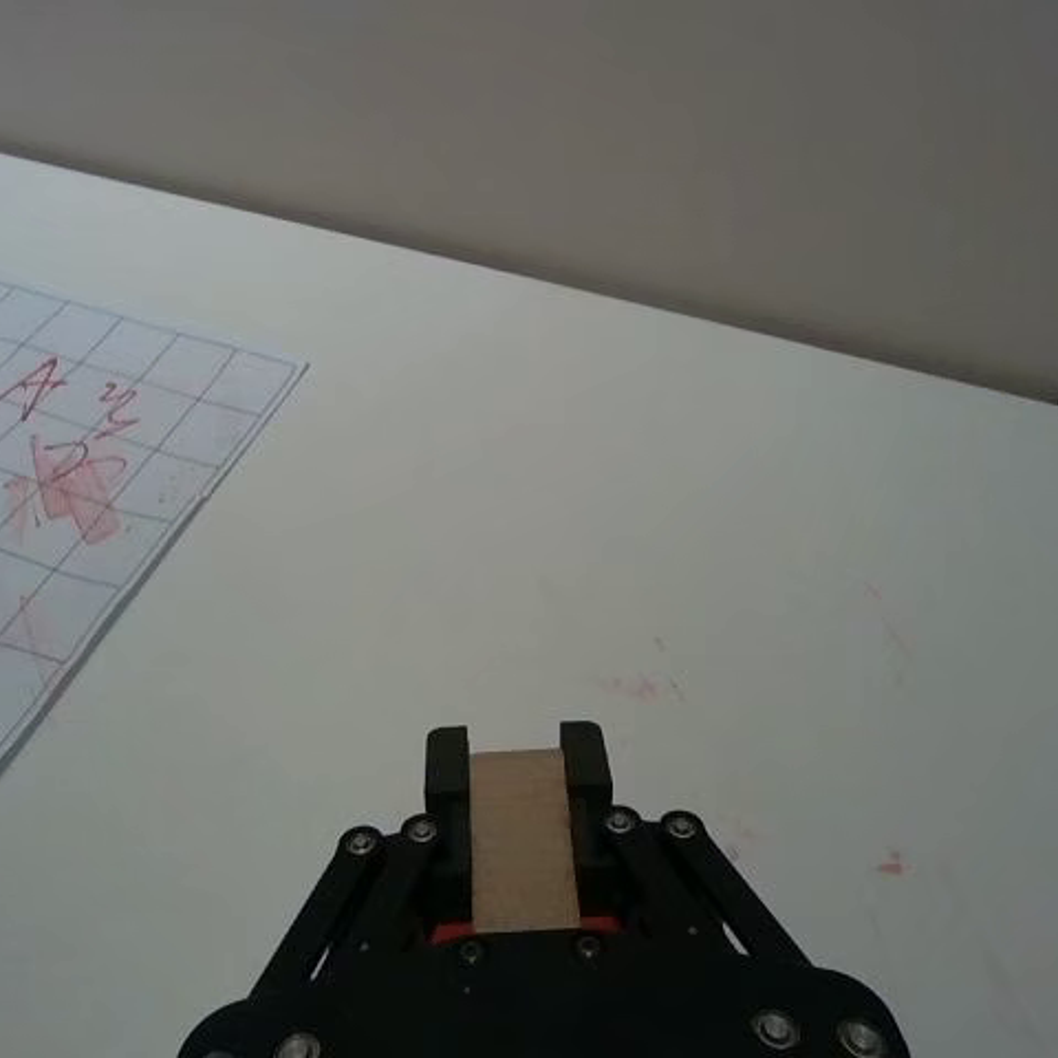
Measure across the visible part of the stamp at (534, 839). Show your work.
Real span ≈ 1.7 cm
Opposite edges: (472, 843), (571, 837)
Span in pixels = √((571 - 472)² + (843 - 837)²) = 99 px
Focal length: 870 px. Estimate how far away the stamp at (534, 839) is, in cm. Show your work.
Distance from the camera = focal length · real span / span in pixels = 870 · 1.7 / 99 = 14.9 cm
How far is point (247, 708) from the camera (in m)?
0.249
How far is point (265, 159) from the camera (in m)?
0.383
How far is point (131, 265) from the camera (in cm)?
35.9
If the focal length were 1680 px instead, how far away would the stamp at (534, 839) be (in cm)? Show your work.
Distance from the camera = focal length · real span / span in pixels = 1680 · 1.7 / 99 = 28.8 cm
